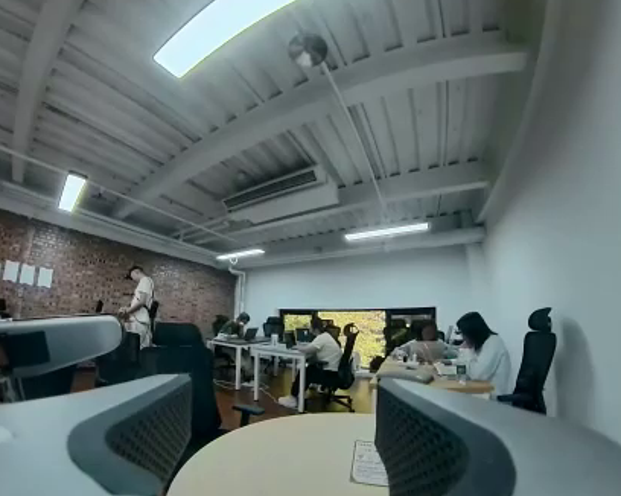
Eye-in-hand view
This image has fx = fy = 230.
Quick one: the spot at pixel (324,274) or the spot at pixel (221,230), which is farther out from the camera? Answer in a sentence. The spot at pixel (324,274) sits farther back.
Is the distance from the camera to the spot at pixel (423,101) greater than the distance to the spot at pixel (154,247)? No
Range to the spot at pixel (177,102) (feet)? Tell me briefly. 5.4 feet from the camera.
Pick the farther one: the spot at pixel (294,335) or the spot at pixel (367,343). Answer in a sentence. The more distant is the spot at pixel (367,343).
